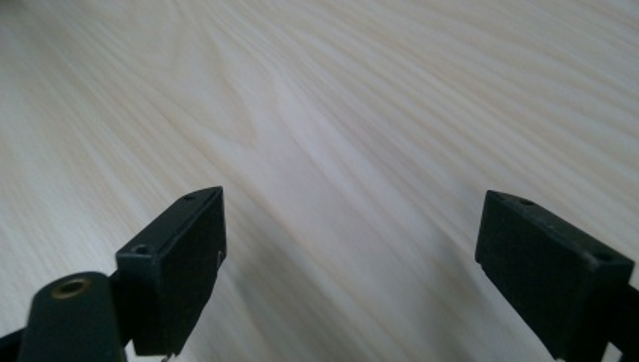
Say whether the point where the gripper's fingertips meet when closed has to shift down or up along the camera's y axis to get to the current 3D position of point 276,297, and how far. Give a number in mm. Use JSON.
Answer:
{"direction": "down", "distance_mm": 32}

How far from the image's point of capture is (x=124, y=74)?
152 mm

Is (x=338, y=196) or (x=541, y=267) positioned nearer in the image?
(x=541, y=267)

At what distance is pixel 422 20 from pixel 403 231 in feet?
0.364

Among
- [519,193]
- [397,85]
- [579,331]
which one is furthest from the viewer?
[397,85]

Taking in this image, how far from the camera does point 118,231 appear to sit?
0.388 feet

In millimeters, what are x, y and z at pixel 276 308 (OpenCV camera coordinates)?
(-14, 41, 106)

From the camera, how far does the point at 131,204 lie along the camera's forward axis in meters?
0.123

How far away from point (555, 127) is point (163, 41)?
0.598 ft

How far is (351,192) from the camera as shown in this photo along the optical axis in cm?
12.3

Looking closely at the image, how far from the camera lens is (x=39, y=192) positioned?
0.126m

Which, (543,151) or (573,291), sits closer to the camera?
(573,291)

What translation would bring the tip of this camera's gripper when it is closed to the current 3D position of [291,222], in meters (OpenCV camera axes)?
(-0.019, 0.009, 0.006)

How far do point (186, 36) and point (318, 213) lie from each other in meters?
0.114

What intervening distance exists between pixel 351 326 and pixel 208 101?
0.352 ft

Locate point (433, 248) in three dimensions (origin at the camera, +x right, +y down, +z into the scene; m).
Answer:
(0.040, 0.023, 0.114)

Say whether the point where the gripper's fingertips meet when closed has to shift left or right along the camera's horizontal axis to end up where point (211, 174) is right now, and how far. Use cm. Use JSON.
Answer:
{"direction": "left", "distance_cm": 5.1}

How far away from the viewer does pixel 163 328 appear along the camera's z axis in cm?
6.2

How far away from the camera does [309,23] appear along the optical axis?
0.164 metres

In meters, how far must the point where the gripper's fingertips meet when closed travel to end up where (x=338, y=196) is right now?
0.011

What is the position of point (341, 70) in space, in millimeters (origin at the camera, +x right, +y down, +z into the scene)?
(10, -51, 150)

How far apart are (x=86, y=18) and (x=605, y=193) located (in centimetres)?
25.0

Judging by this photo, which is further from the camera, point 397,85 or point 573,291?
point 397,85

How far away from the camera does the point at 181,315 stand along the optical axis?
68 millimetres

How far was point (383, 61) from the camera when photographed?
0.498 ft

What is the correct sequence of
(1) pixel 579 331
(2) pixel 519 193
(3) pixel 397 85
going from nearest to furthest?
(1) pixel 579 331 → (2) pixel 519 193 → (3) pixel 397 85

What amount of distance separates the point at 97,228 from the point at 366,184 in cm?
10.1
